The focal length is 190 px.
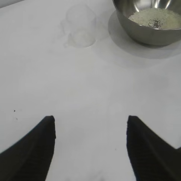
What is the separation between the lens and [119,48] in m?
0.457

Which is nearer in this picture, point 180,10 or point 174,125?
point 174,125

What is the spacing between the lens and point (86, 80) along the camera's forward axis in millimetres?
420

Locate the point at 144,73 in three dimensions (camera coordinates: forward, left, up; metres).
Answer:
(0.418, -0.116, 0.036)

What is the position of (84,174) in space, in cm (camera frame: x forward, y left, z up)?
(32.9, 1.0, -13.9)

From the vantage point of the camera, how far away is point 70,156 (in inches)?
13.59

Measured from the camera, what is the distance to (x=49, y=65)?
1.467ft

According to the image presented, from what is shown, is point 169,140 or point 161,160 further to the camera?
point 169,140

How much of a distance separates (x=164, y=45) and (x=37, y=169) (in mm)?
435

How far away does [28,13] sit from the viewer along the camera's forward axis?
539mm

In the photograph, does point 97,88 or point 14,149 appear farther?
point 97,88

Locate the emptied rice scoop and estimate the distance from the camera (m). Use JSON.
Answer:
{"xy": [80, 26], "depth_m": 0.437}

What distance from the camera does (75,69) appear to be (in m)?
0.437

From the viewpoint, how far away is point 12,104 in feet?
1.323

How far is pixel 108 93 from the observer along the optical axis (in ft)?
1.313

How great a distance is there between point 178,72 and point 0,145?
1.253 ft

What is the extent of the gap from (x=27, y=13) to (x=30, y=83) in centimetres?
23.4

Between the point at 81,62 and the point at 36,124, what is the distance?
0.169 metres
